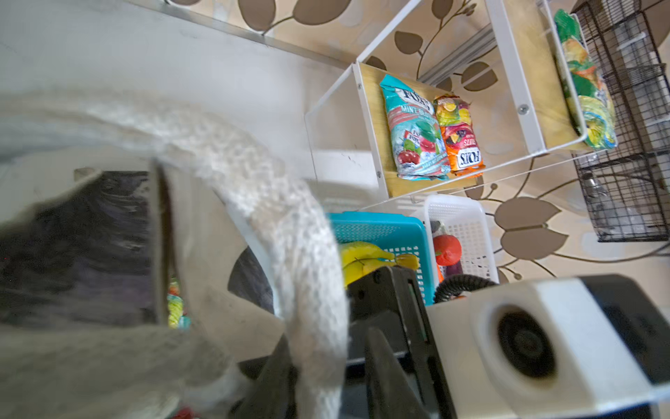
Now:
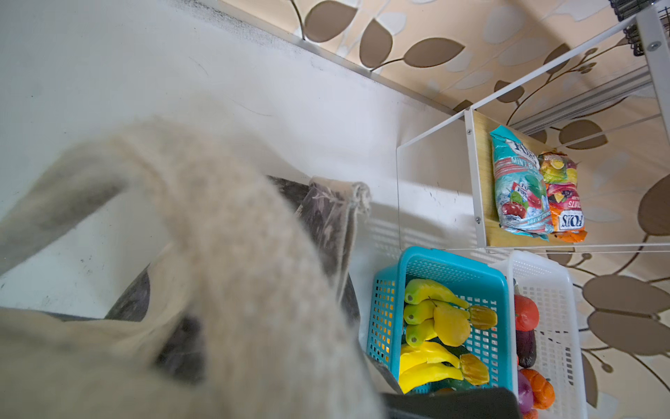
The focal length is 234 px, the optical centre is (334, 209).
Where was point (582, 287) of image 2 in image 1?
[494, 214]
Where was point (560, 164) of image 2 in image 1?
[452, 106]
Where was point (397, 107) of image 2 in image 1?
[300, 71]
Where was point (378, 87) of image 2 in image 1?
[274, 52]
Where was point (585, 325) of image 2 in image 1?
[499, 246]
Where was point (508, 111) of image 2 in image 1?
[415, 63]
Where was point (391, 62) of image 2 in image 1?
[281, 22]
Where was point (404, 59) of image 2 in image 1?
[294, 17]
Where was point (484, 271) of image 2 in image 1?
[401, 221]
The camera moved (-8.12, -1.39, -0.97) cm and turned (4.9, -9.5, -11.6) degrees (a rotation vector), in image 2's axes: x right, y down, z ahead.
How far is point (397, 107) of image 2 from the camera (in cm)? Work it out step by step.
Match in image 1: (300, 71)
Lens distortion: small, but non-square pixels can throw off triangulation
Depth ≈ 52.7 cm
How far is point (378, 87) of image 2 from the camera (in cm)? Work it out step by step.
Match in image 1: (274, 52)
Lens distortion: small, but non-square pixels can throw off triangulation
Depth ≈ 50.9 cm
